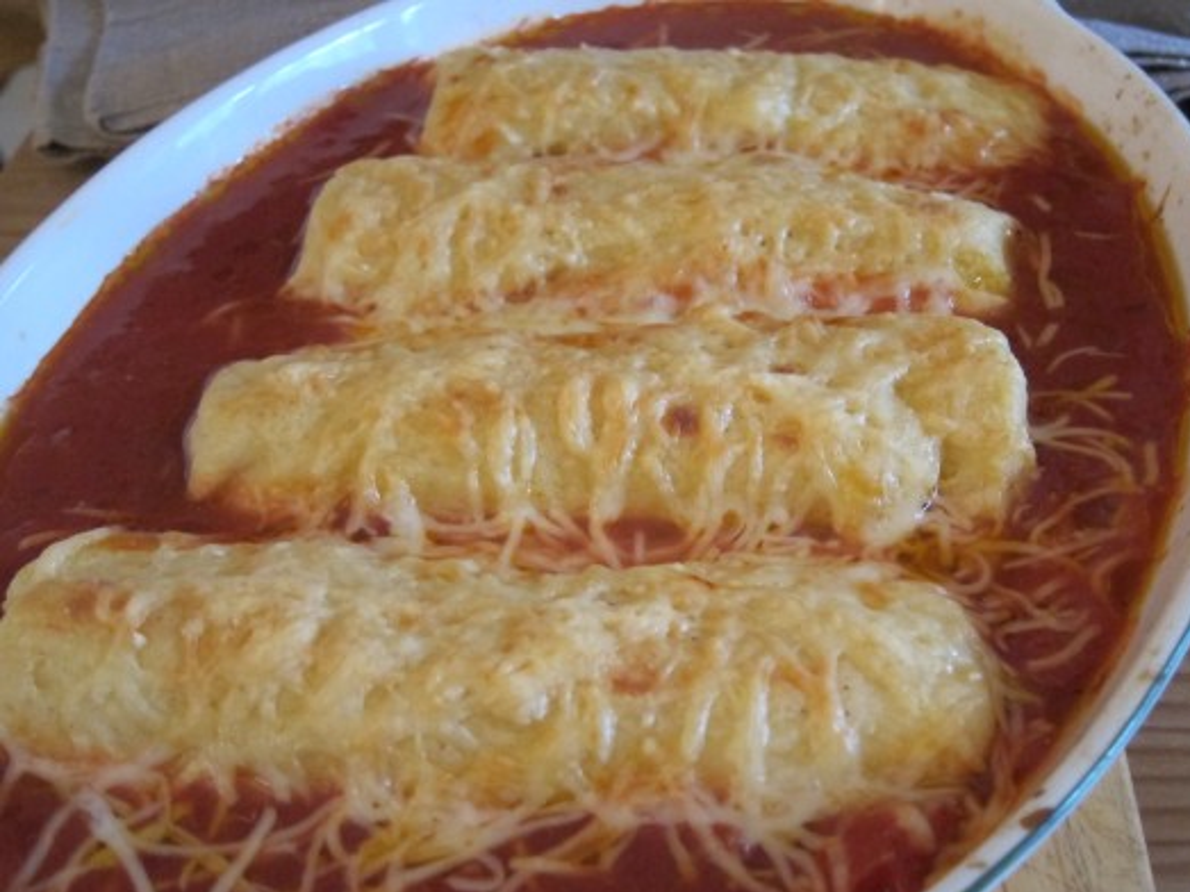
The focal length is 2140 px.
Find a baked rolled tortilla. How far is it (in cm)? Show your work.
Pixel: (624, 431)
Edges: (194, 438), (1027, 424)
Span in pixels = √((1027 - 194)² + (438 - 424)²) = 833 px
Physical span ≈ 14.5 cm
Distance = focal length · physical span / span in pixels = 2140 · 14.5 / 833 = 37.3 cm
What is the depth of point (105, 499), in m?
0.383
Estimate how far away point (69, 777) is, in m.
0.337
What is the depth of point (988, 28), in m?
0.476
